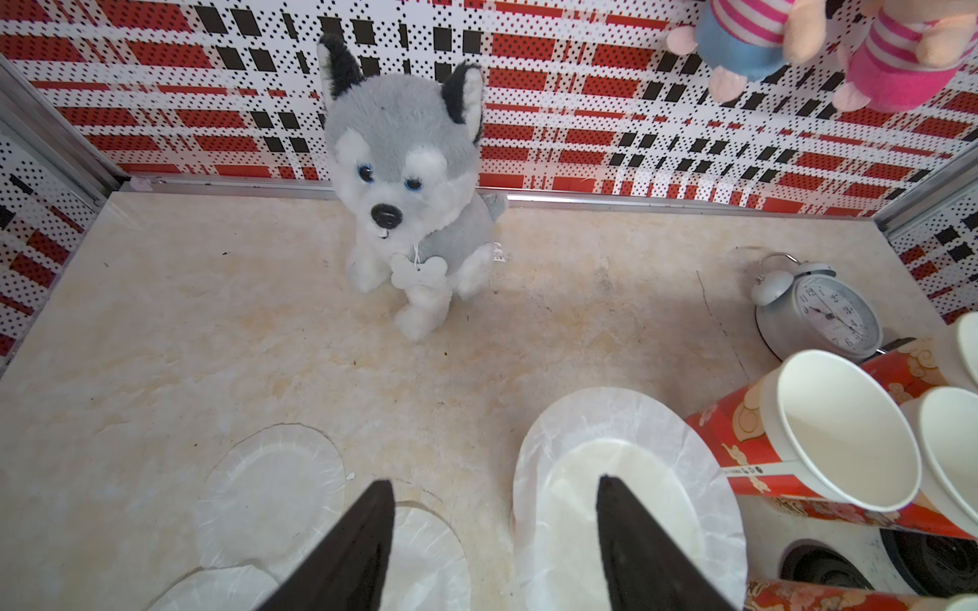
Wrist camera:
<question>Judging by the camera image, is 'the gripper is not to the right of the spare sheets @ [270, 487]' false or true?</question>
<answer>false</answer>
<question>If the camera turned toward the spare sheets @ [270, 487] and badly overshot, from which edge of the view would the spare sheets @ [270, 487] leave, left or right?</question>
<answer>right</answer>
